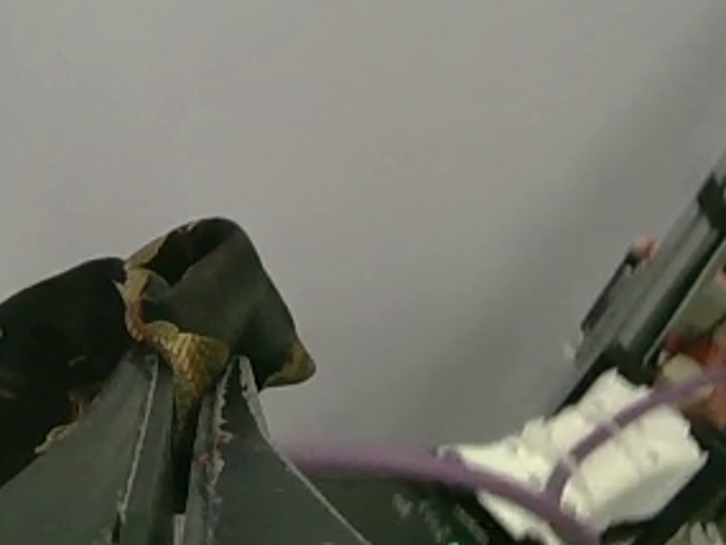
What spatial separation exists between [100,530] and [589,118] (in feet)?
2.022

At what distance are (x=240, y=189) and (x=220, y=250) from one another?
476 millimetres

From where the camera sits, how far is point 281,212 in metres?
0.643

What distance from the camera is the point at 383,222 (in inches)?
26.47

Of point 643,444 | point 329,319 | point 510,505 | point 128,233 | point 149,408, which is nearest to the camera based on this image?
point 149,408

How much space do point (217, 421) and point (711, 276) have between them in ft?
2.105

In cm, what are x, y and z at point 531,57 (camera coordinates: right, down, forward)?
(9.9, -12.9, 61.8)

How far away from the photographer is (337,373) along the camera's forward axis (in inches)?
29.65

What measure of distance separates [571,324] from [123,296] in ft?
2.197

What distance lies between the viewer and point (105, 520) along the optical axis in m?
0.082

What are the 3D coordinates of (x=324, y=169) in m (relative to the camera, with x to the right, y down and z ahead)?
(-0.025, -0.065, 0.631)

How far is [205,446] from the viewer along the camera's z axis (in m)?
0.103

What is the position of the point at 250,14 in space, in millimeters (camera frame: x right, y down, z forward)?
(-62, -143, 548)

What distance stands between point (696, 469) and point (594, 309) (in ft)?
0.679

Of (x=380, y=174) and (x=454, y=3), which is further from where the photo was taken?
(x=380, y=174)

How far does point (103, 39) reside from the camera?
0.533 meters

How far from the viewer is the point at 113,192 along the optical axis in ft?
1.956

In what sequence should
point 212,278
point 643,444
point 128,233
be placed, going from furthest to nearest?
point 128,233 > point 643,444 > point 212,278

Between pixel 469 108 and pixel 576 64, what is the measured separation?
0.069m

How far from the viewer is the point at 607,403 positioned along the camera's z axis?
23.36 inches

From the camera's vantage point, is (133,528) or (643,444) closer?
(133,528)

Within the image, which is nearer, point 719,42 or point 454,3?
point 454,3

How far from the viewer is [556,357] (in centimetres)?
80.6
